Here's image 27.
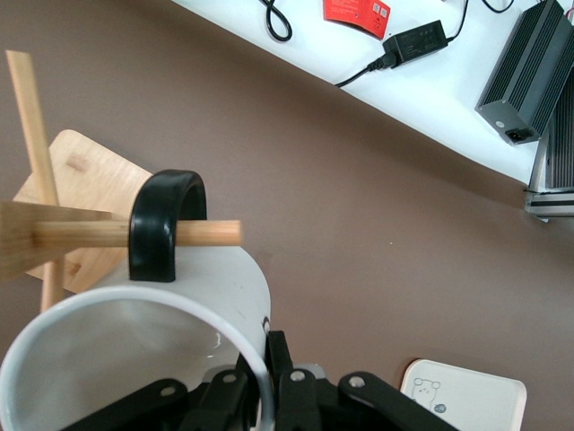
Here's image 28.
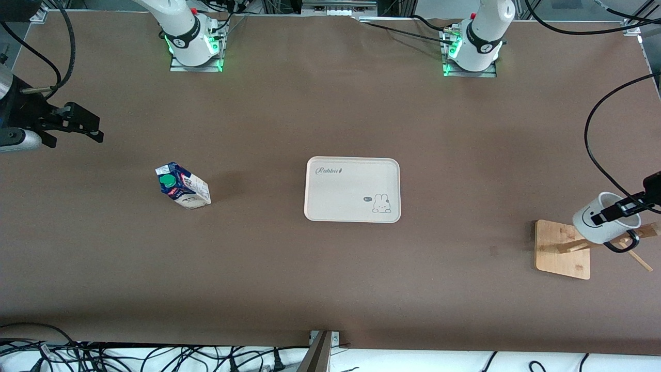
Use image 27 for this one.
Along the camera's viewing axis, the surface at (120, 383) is 6.7 inches out.
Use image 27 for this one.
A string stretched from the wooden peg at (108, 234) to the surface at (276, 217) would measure 14.2 inches.
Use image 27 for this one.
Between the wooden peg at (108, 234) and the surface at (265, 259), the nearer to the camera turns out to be the wooden peg at (108, 234).
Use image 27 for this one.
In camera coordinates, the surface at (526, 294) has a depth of 27.1 inches.
